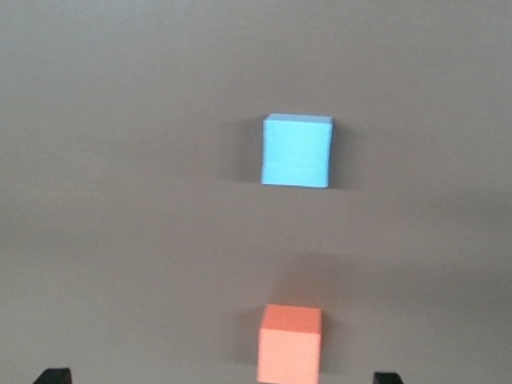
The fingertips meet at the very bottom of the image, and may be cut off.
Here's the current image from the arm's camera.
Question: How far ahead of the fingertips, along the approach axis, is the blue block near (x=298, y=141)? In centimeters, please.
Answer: About 31.8 centimeters.

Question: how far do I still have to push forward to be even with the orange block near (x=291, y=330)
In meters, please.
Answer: 0.356 meters in the pointing direction.

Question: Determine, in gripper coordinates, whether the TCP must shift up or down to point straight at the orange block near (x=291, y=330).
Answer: Shift down.

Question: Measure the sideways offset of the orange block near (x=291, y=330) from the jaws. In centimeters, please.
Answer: 4.6 centimeters right or so.

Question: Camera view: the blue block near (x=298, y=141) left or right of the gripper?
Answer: I'd say right.

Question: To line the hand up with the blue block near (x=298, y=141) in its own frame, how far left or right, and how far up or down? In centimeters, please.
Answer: You'd move 4.8 centimeters right and 7.5 centimeters up.

